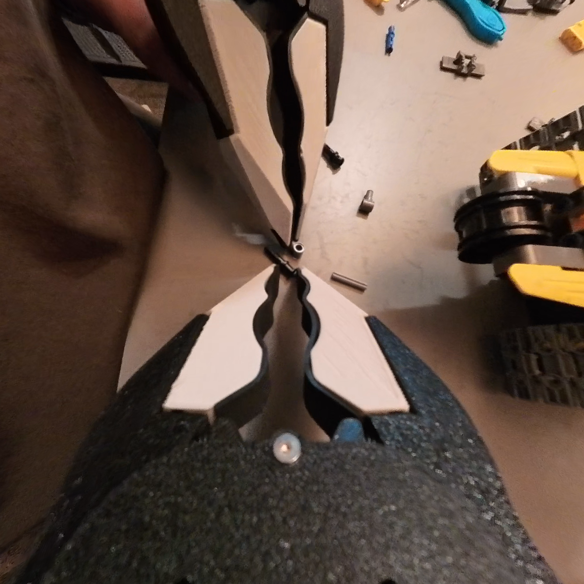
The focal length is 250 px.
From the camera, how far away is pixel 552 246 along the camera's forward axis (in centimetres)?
9.2

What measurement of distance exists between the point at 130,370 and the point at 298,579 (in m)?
0.134

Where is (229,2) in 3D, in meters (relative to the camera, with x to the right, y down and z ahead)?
(-0.023, -0.107, 0.090)

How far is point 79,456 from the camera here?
117 millimetres

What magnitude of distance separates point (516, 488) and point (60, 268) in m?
0.271

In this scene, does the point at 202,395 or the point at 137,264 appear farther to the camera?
the point at 137,264

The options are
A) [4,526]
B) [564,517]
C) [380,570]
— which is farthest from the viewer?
[564,517]

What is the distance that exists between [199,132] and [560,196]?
8.02 inches

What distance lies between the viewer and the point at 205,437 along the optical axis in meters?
0.060

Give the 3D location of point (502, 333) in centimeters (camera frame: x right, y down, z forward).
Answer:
(12.5, 2.5, 14.6)

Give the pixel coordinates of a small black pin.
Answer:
(281, 259)

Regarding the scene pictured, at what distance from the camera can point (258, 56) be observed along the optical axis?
10.2 centimetres

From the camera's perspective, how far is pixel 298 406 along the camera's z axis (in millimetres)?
139

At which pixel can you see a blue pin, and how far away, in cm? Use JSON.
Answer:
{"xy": [390, 38], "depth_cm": 20.5}

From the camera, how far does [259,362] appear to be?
0.076m

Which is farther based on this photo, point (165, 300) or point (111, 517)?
point (165, 300)

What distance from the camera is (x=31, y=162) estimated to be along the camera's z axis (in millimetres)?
111

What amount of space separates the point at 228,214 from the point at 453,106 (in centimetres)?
20.6

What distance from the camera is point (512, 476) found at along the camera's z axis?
142mm
